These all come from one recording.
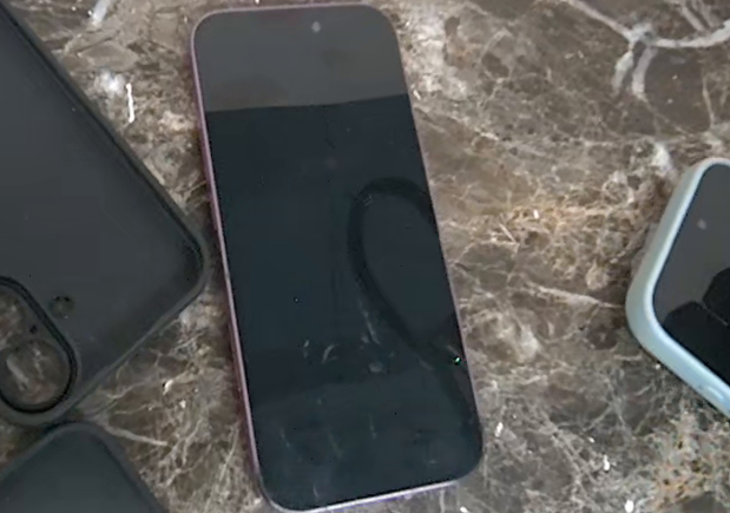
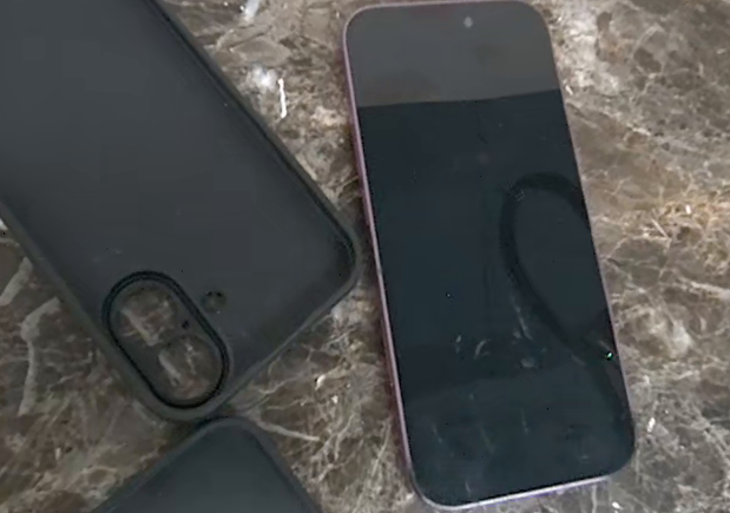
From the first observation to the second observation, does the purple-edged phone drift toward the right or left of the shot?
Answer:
right
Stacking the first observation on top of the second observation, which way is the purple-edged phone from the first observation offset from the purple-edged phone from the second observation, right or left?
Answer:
left
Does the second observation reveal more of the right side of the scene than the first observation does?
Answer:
no
